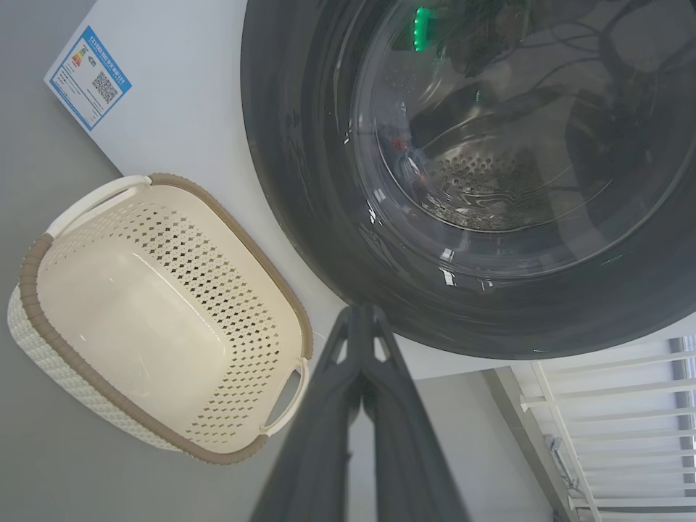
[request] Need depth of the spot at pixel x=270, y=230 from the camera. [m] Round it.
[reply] ~0.44 m.
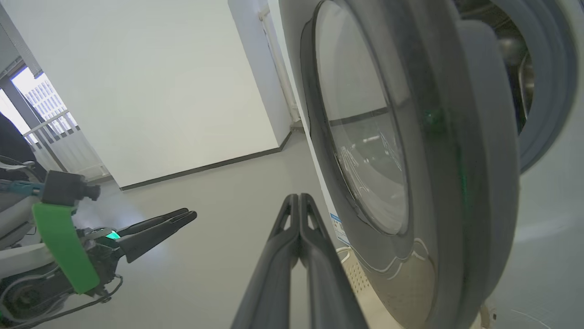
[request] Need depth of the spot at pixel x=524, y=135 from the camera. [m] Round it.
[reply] ~0.24 m.
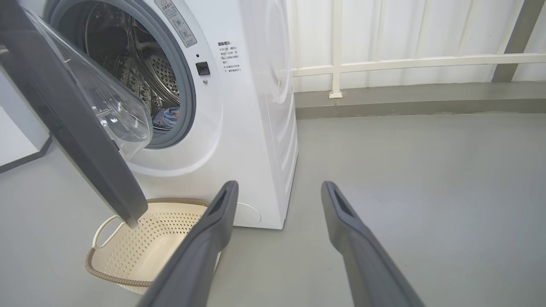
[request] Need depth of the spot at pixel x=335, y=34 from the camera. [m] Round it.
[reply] ~0.98 m.
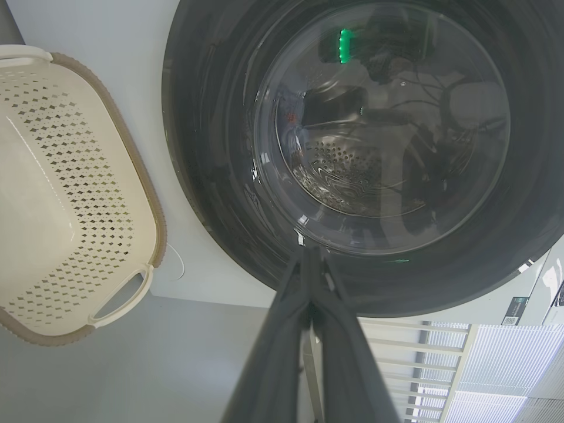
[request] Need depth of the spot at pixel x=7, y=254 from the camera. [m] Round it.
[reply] ~0.40 m.
